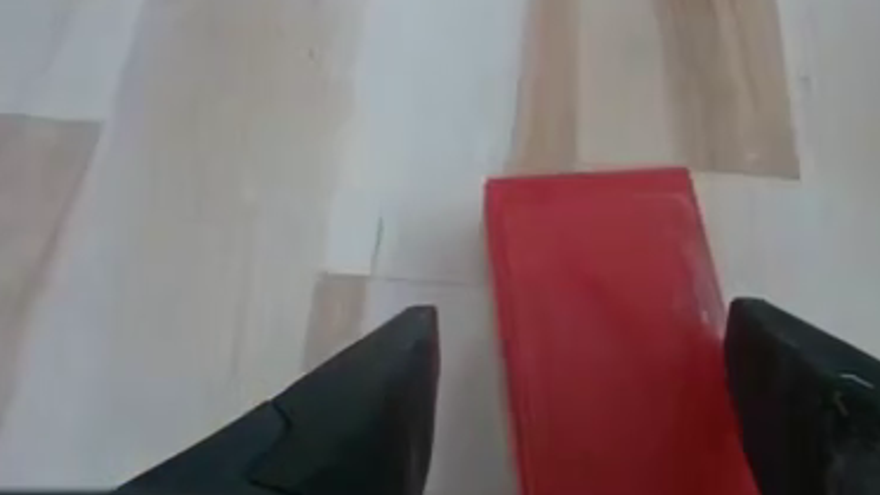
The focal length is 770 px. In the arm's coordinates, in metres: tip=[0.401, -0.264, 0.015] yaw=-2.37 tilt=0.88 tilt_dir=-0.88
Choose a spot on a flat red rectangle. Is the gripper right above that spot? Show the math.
Flat red rectangle: pixel (624, 373)
Going straight down, the gripper lands at: (588, 346)
Offset right in the picture: about 0.005 m
Offset up in the picture: about -0.003 m
Picture right, in the arm's axes = (cos(yaw), sin(yaw)) = (cos(-2.37), sin(-2.37)) = (-0.717, -0.697)
Picture up, in the arm's axes = (-sin(yaw), cos(yaw)) = (0.697, -0.717)
Move = offset right * picture right + offset up * picture up = 0.005 * (-0.717, -0.697) + (-0.003) * (0.697, -0.717) = (-0.006, -0.001) m
New position = tip + move = (0.401, -0.264) + (-0.006, -0.001) = (0.395, -0.265) m
Length of the move = sqrt((-0.006)^2 + (-0.001)^2) = 0.006 m
Lined up (within 0.02 m)? 0.006 < 0.02, so yes
